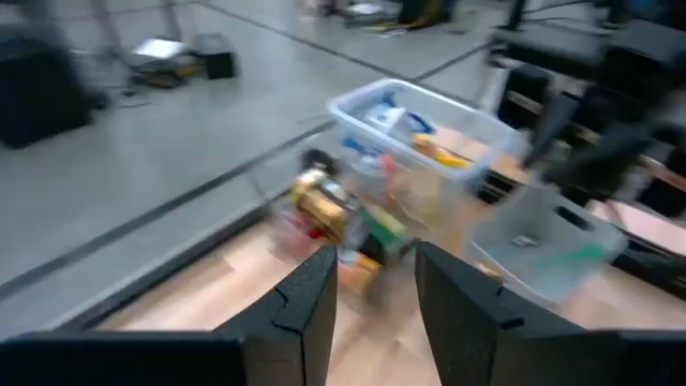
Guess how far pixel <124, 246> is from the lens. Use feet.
5.3
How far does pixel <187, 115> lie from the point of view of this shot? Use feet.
8.3
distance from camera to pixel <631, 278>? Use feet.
1.7
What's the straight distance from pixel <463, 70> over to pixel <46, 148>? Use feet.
11.4
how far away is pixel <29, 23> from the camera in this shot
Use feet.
7.0
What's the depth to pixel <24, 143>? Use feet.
6.9
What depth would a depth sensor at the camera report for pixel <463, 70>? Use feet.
11.4
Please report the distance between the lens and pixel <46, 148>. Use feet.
7.0
